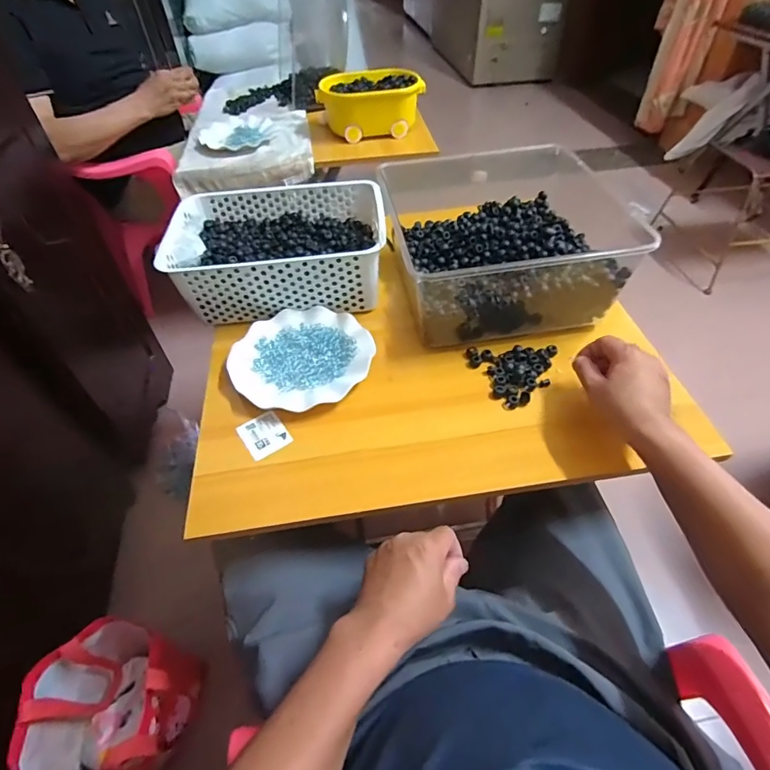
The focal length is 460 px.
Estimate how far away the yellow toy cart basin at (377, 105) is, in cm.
113.2
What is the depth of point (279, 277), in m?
0.664
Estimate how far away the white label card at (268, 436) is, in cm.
56.4
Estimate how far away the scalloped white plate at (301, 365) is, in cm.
62.9
